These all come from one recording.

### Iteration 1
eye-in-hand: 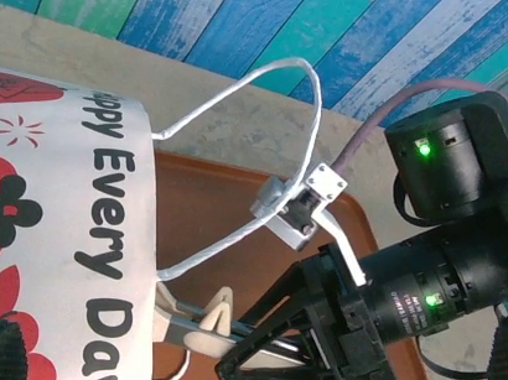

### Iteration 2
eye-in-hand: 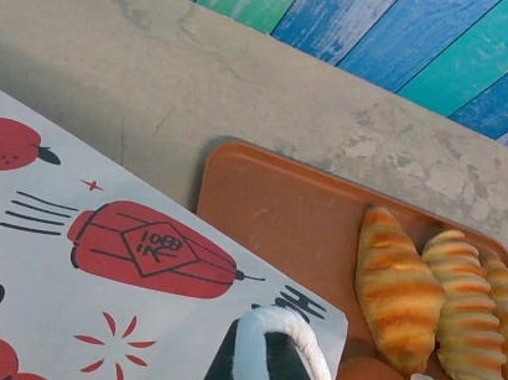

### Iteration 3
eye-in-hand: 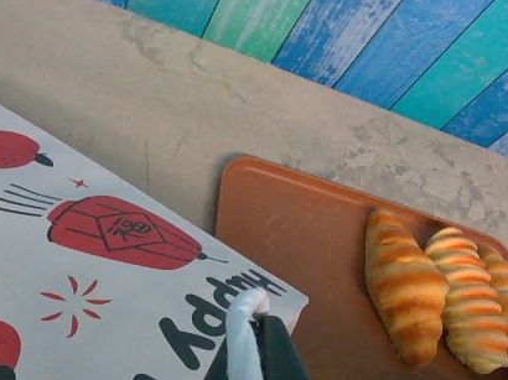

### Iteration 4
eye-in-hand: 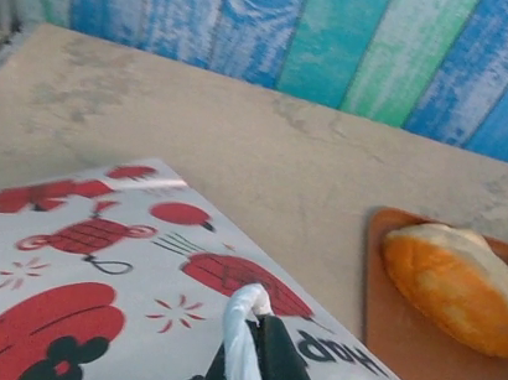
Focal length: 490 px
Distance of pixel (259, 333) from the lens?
Approximately 8.5 cm

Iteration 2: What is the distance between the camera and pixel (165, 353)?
Approximately 20.2 cm

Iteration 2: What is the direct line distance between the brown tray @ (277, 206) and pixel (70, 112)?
Approximately 18.9 cm

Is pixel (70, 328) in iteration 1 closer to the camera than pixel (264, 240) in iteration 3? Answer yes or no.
Yes

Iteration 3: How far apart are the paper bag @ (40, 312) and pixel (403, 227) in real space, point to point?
Approximately 38.8 cm

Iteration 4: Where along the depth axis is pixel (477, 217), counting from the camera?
Approximately 58.0 cm

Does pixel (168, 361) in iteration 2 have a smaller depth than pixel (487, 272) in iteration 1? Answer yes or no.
Yes

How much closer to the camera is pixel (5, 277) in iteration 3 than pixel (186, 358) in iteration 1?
19.2 cm

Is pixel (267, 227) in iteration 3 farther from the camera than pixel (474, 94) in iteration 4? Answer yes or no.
No

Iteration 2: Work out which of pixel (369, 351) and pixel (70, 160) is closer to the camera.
Pixel (70, 160)

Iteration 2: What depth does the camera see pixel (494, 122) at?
Approximately 66.9 cm

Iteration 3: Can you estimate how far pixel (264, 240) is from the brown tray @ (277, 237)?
Approximately 1.5 cm

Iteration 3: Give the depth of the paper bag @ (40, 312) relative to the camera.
Approximately 18.8 cm

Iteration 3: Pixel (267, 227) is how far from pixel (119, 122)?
Approximately 16.8 cm

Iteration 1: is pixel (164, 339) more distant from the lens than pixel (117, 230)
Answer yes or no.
Yes

